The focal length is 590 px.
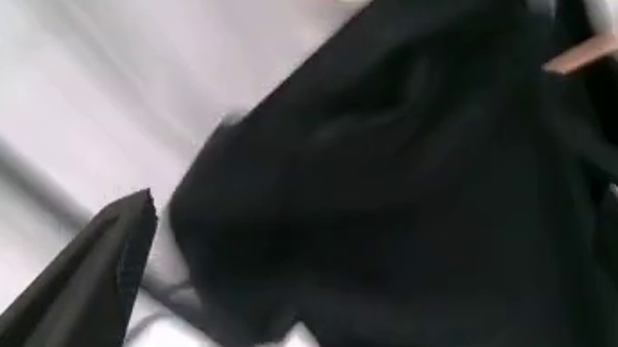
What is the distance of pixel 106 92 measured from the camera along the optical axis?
1.352 metres

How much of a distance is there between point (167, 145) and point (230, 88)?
0.224m

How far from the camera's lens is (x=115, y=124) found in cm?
139.3

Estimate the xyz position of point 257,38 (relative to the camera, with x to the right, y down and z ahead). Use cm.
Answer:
(-13.1, -34.8, 155.6)

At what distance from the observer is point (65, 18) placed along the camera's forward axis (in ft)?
4.062

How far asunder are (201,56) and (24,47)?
0.408 metres

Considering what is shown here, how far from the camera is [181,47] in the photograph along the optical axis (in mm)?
1432

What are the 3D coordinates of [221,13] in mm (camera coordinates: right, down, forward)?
(-210, -387, 1465)

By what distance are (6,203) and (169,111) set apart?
1.369ft

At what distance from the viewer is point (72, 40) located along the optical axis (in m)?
1.263

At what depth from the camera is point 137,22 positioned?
4.397 ft

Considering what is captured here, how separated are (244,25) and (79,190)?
575mm

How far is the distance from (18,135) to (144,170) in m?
0.307

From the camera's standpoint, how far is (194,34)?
56.72 inches

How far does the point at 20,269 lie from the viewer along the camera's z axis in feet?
4.457

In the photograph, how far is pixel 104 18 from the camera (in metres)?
1.292

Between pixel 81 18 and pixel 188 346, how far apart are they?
81.9 cm

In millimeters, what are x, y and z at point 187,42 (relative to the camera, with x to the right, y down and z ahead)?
(-288, -312, 1439)
